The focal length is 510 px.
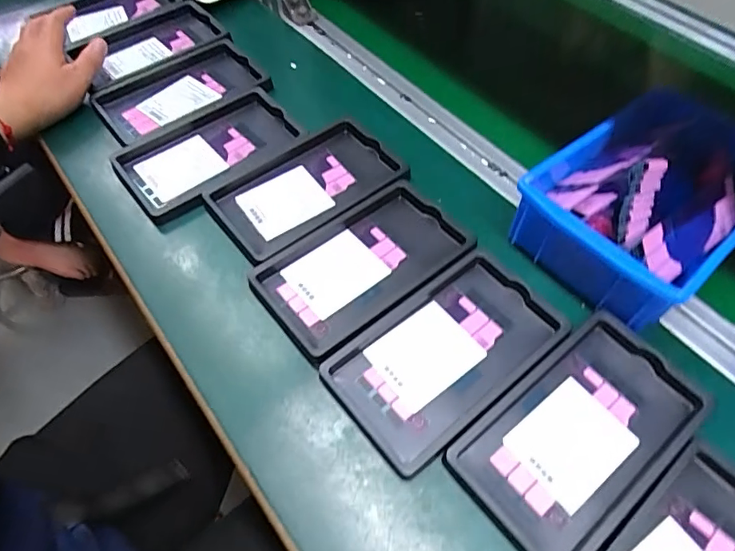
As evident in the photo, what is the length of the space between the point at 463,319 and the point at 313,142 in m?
0.211

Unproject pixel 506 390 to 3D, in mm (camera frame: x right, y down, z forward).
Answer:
(90, 75, 329)

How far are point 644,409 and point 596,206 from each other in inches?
5.67

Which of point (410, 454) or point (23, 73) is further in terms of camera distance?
point (23, 73)

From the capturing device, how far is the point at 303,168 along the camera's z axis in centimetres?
45.5

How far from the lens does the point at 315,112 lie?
590mm

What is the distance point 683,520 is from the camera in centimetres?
29.8

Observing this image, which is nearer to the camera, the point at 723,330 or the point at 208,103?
the point at 723,330

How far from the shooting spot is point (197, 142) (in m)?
0.472

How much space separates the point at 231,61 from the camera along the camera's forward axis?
0.532 metres

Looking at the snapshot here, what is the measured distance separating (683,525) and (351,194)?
323mm

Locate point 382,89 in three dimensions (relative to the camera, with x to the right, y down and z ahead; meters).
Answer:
(0.016, -0.198, 0.540)

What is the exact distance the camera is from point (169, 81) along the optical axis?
518 millimetres

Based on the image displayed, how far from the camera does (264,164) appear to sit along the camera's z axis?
45.0 cm

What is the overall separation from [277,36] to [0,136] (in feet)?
1.002

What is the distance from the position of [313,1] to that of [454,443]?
57.6cm

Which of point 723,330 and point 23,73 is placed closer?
point 723,330

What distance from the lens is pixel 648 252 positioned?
32.5 cm

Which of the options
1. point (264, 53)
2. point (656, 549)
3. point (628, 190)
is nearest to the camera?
point (656, 549)

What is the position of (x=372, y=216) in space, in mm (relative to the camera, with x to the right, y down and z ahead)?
(4, -49, 421)

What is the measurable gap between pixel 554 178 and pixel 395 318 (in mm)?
163

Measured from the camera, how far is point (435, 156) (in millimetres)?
487

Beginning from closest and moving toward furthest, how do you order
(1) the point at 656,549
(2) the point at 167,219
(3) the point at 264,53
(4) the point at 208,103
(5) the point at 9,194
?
1. (1) the point at 656,549
2. (2) the point at 167,219
3. (4) the point at 208,103
4. (3) the point at 264,53
5. (5) the point at 9,194
